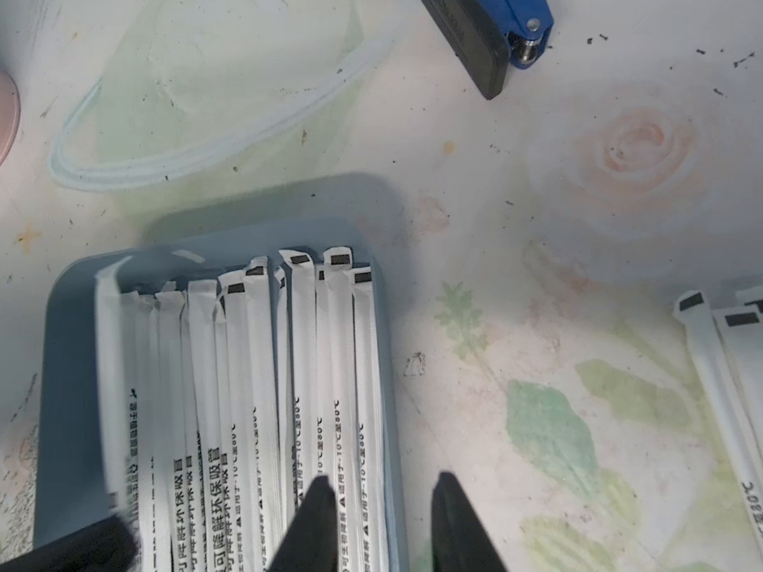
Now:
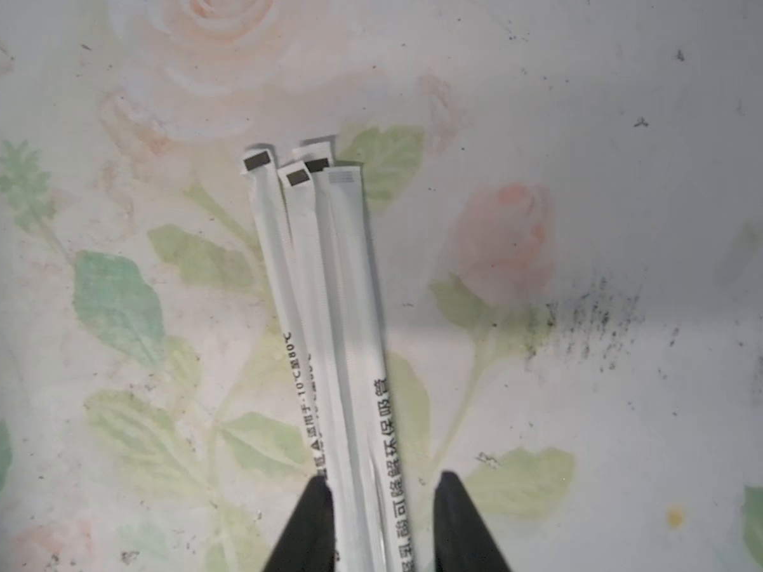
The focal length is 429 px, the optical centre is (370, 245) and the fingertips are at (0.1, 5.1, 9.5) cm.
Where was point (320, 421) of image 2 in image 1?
out of view
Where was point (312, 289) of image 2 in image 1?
out of view
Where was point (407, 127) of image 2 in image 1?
out of view
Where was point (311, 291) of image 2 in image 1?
out of view
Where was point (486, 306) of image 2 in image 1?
out of view
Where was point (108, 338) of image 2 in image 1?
[541, 464]
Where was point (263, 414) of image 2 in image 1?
[715, 567]
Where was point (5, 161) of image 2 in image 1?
[444, 300]
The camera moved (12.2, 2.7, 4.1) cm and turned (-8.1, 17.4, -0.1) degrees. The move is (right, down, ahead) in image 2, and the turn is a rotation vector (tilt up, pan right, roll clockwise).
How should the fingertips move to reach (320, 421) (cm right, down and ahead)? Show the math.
Match in image 1: out of view, so can't triangulate
Depth ~ 16.9 cm
Right of the camera ~ -2.0 cm
Down from the camera ~ 6.4 cm
Offset = (right, down, depth) - fingertips = (-2.0, 6.4, 16.9) - (0.1, 5.1, 9.5) = (-2.1, 1.3, 7.4) cm
Between the fingers? no
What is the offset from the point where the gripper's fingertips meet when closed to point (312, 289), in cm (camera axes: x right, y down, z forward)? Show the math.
Match in image 1: out of view, so can't triangulate
Depth ~ 17.1 cm
Right of the camera ~ -2.3 cm
Down from the camera ~ 1.6 cm
Offset = (right, down, depth) - fingertips = (-2.3, 1.6, 17.1) - (0.1, 5.1, 9.5) = (-2.4, -3.5, 7.6) cm
Between the fingers? no
